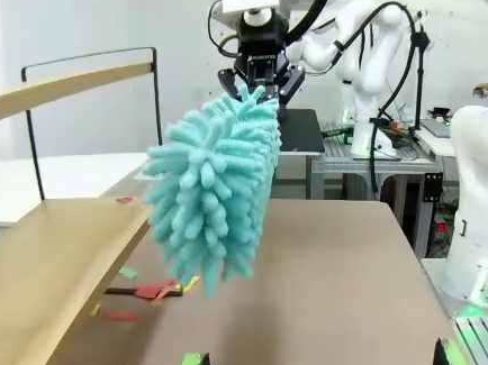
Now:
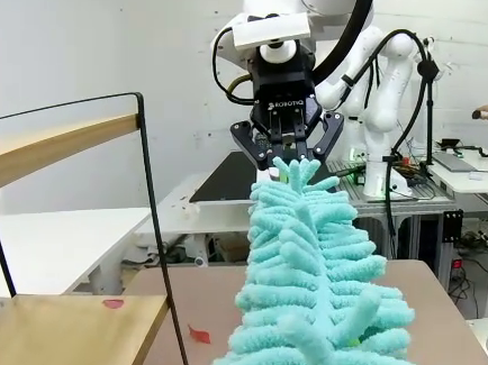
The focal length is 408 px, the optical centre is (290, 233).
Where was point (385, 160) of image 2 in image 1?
[371, 121]
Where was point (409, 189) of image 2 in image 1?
[394, 150]
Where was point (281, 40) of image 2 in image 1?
[258, 9]
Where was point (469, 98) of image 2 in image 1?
[469, 74]
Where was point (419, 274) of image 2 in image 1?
[378, 213]
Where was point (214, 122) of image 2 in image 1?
[214, 81]
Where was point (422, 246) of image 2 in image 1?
[406, 207]
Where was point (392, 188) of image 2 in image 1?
[377, 147]
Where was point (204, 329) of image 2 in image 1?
hidden
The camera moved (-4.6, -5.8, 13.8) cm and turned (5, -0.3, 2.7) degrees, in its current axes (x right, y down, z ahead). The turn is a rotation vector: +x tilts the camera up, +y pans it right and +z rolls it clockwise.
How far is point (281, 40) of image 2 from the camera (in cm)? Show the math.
In image 1: (258, 9)
Lens distortion: too large to triangulate
Depth ≈ 38.3 cm
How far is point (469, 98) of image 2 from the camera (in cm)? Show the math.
In image 1: (469, 74)
Lens distortion: too large to triangulate
Depth ≈ 315.9 cm
